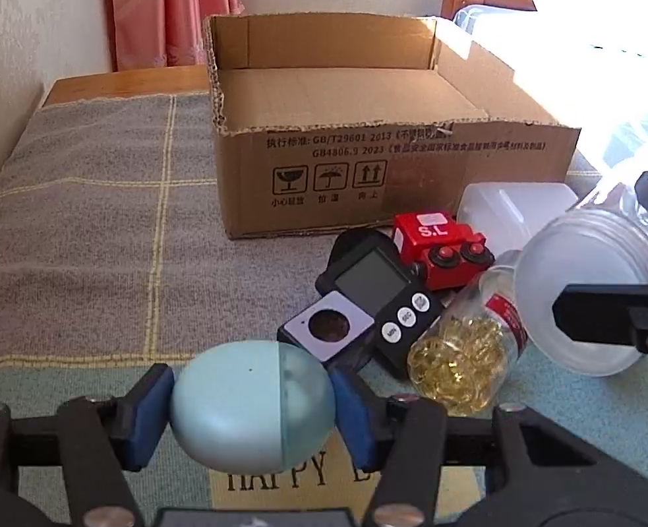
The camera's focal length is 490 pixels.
Input: i need the depth for the point at x=211, y=152
Report lengths in m.
Output: about 0.373m
Input: Please estimate how far the point at x=430, y=82 lies from the point at x=187, y=107. Report lengths in m.
Output: about 0.251m
Input: In this picture, how far from the camera is the point at x=380, y=330? Report lengths in m.
Output: about 0.246m
Input: camera to the point at x=171, y=126 distance pls
Report lengths in m.
Output: about 0.393m
